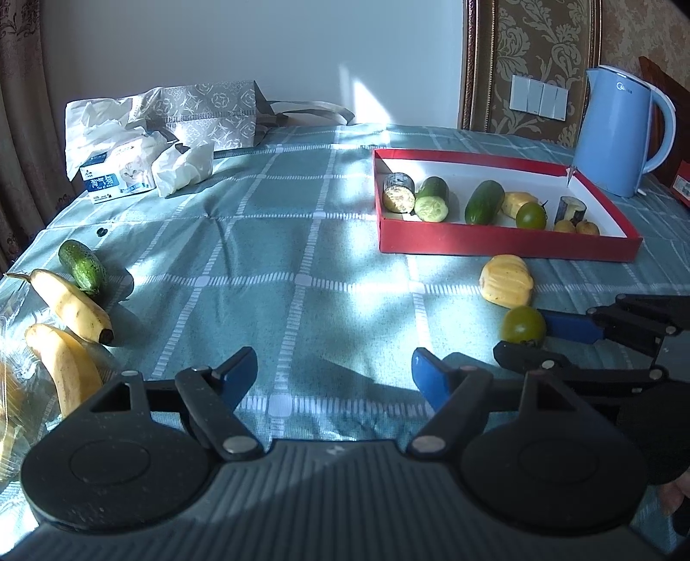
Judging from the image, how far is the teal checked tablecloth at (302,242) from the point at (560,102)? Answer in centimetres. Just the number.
77.5
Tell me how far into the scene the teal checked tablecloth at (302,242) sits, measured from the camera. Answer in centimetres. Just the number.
29.1
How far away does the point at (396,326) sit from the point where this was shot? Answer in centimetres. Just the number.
21.7
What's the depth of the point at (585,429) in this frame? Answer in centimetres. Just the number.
5.0
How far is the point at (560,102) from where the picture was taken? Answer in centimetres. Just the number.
57.3
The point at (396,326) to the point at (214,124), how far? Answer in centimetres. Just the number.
46.1
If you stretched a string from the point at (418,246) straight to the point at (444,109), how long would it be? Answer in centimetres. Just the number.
62.1
